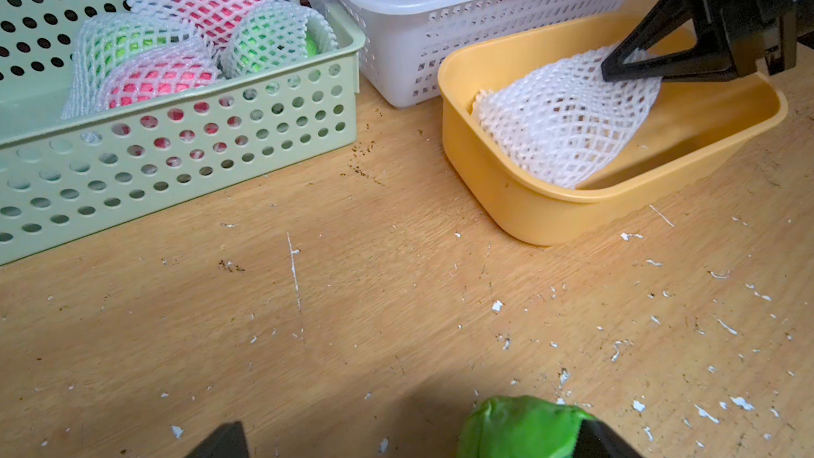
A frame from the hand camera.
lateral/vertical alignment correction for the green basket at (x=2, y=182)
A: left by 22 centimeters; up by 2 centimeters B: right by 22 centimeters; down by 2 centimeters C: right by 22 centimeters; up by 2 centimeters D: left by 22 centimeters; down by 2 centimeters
A
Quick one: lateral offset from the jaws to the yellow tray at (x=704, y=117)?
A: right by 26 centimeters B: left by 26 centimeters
A
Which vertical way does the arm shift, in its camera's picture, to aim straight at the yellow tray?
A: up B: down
A
